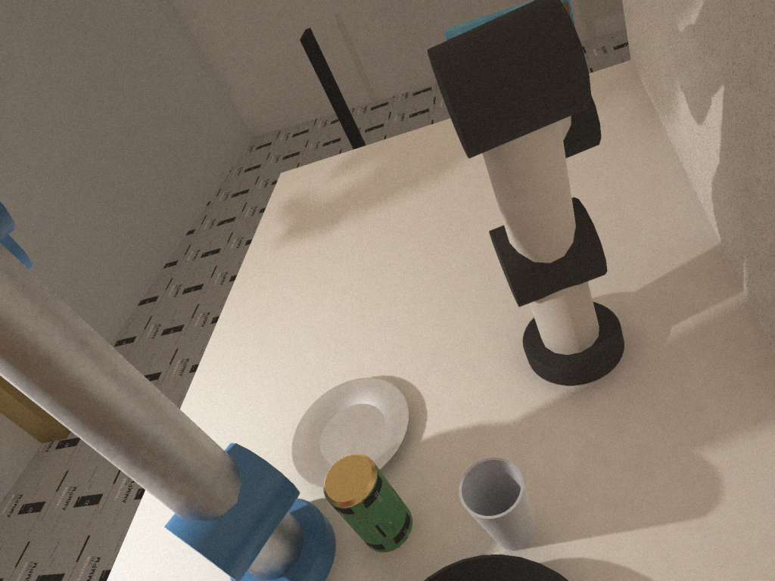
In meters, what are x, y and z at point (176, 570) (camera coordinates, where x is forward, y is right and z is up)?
(0.827, -0.291, -0.387)

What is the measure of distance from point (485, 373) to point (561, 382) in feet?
0.38

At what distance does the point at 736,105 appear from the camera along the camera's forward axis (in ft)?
2.08

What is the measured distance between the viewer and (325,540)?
733 mm

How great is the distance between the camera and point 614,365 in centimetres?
78.1

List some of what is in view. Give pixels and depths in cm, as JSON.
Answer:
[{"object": "can", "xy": [368, 502], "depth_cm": 65.8}]

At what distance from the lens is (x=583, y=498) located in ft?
2.23

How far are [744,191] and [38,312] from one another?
0.74 meters

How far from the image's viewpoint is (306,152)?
13.001 feet

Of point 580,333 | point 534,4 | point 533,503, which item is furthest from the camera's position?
point 580,333

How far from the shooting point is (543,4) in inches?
18.81

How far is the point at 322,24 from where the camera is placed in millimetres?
3826

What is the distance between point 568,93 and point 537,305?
1.052ft

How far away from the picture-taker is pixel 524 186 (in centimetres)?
57.5

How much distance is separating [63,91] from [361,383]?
295.1 centimetres

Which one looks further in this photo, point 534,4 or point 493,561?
point 493,561

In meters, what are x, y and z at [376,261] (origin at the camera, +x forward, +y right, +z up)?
(1.172, -0.021, 0.057)

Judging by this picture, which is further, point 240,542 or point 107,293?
point 107,293
